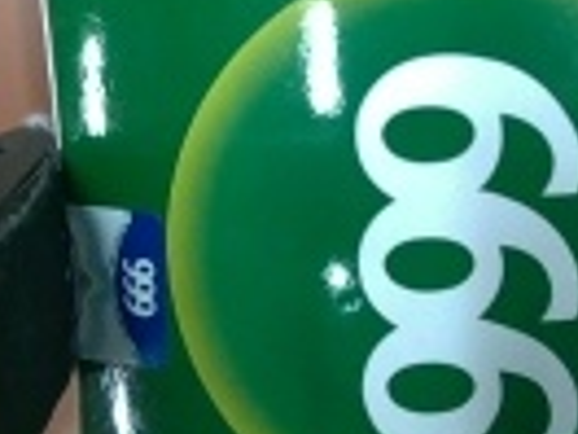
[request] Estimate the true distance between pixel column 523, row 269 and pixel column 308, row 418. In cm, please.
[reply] approximately 2.3 centimeters
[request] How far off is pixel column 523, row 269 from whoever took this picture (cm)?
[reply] approximately 8.1 centimeters
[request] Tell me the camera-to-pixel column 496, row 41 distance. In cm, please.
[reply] approximately 7.5 centimeters
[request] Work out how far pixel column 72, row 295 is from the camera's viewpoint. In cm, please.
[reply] approximately 9.1 centimeters
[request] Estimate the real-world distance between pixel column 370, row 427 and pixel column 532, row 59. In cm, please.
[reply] approximately 3.5 centimeters
